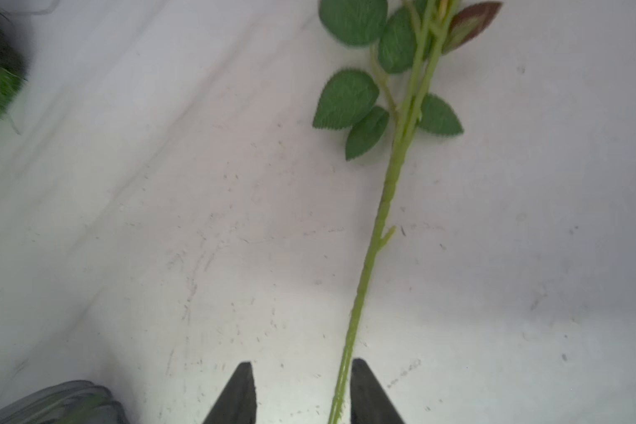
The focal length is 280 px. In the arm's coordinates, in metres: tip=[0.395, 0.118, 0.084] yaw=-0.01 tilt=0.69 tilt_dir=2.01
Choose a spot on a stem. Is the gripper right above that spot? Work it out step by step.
Stem: at (417, 86)
Where the gripper would land: (339, 332)
Offset right in the image ≈ 0.047 m
Offset up in the image ≈ 0.127 m
Image right, in the arm's axes = (cos(yaw), sin(yaw)) = (cos(-0.01), sin(-0.01)) = (1.000, -0.010)
Image up, in the arm's axes = (-sin(yaw), cos(yaw)) = (0.010, 1.000)
Move = offset right · image right + offset up · image up = 0.047 · (1.000, -0.010) + 0.127 · (0.010, 1.000) = (0.048, 0.127) m
New position = tip + move = (0.395, 0.118) + (0.048, 0.127) = (0.443, 0.245) m
Length of the move = √(0.048² + 0.127²) = 0.136 m
Lined up (within 0.02 m)? 0.136 ≥ 0.02, so no
